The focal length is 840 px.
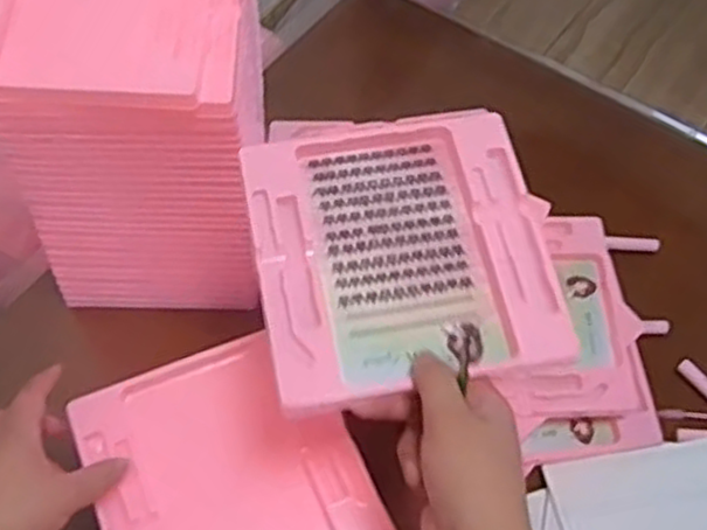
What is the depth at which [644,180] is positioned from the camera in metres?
1.01

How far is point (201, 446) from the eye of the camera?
0.64 meters

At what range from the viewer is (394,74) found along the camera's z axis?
1.08 metres

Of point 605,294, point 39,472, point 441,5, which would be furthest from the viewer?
point 441,5

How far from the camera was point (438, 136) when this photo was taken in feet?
2.00

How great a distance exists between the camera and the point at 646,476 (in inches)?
29.63

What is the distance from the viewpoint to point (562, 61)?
230.9 centimetres

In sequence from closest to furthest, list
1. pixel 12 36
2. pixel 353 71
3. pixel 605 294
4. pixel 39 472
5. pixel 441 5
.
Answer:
pixel 39 472 < pixel 12 36 < pixel 605 294 < pixel 353 71 < pixel 441 5

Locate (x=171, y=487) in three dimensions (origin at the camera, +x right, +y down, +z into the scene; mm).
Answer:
(-135, 165, 623)

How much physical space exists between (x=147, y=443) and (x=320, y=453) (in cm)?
13.1

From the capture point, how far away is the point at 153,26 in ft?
2.04

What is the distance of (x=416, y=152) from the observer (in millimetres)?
606

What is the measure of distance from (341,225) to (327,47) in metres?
0.55

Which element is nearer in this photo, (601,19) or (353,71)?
(353,71)

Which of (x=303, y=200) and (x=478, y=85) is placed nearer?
(x=303, y=200)

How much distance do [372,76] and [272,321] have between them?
0.62m

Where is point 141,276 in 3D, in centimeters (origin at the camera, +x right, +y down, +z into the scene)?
(-20.3, 1.1, 81.0)

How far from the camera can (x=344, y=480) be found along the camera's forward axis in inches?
24.77

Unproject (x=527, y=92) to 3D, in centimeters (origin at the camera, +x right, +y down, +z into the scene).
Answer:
(22.2, -22.0, 107.8)

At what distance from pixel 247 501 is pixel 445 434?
0.680ft

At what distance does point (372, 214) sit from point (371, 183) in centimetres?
2.4

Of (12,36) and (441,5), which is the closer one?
(12,36)

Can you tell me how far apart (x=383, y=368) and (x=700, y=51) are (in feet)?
6.76
